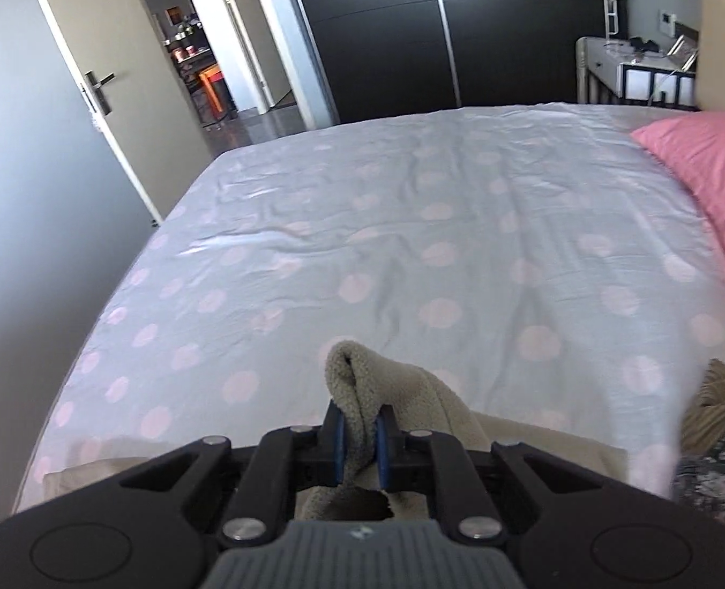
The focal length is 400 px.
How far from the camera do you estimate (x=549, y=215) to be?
0.790 metres

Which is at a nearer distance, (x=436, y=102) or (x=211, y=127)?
(x=436, y=102)

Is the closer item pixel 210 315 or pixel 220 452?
pixel 220 452

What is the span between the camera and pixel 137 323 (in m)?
0.886

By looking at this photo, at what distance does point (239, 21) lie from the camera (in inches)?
108.75

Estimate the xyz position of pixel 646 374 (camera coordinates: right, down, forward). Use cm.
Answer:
(44.3, 11.9, 50.2)

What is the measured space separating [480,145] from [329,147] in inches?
18.98

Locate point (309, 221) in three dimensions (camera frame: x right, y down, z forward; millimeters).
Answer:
(-129, -181, 970)

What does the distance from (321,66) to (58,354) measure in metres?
2.041

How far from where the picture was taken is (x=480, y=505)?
6.0 centimetres

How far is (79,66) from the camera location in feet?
4.323

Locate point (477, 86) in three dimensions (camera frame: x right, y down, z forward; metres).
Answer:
(0.627, -1.162, 1.946)

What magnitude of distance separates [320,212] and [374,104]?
4.863 feet

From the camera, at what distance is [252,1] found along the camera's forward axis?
2.864 m

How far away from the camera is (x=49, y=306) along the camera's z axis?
4.578 ft

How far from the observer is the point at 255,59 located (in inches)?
119.60

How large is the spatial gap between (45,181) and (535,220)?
1900 mm

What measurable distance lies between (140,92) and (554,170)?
2.086 m

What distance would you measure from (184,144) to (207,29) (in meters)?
1.483

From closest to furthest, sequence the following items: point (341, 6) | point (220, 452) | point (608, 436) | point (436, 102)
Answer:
point (220, 452)
point (608, 436)
point (341, 6)
point (436, 102)

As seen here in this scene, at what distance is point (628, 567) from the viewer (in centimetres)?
3.8

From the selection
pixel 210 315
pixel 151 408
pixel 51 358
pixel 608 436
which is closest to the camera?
pixel 608 436

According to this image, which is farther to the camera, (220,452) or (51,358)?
(51,358)
